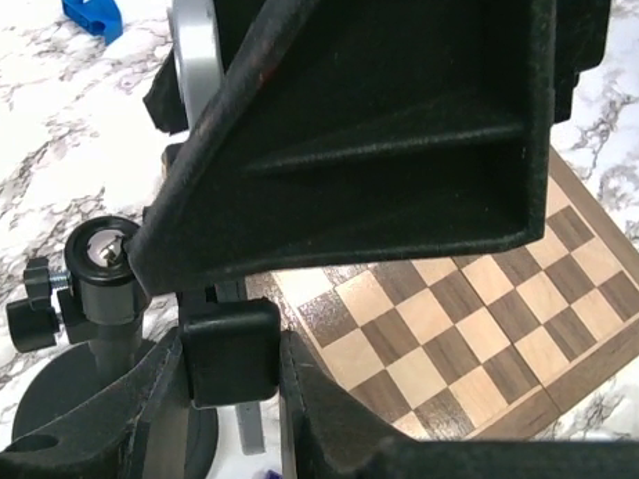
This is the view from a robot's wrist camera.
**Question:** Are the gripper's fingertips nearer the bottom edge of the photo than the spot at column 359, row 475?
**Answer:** No

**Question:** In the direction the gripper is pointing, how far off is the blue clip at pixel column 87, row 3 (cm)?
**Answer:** 35.5 centimetres

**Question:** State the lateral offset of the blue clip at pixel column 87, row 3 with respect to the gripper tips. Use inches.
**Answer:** 5.1 inches left

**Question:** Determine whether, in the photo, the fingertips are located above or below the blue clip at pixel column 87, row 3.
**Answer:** Below

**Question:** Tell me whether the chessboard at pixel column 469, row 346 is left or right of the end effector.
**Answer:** Right

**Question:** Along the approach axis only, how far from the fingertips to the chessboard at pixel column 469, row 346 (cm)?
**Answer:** 11.4 centimetres

